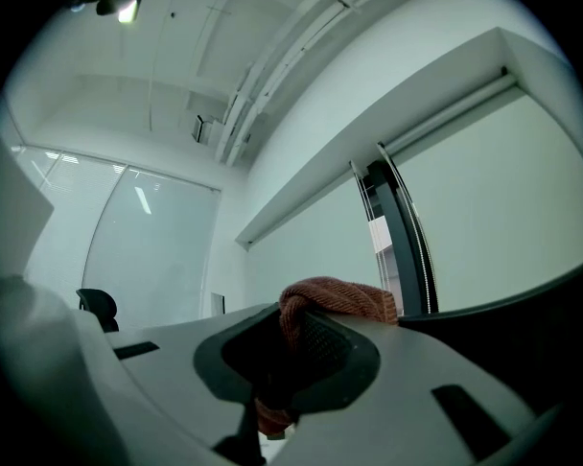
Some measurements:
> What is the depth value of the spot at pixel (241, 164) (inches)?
Approximately 75 inches
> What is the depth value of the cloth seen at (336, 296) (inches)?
Approximately 4 inches
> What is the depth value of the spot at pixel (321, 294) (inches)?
Approximately 4 inches
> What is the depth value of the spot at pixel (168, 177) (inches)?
Approximately 50 inches
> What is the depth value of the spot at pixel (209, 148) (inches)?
Approximately 67 inches
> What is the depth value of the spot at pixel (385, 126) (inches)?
Approximately 16 inches
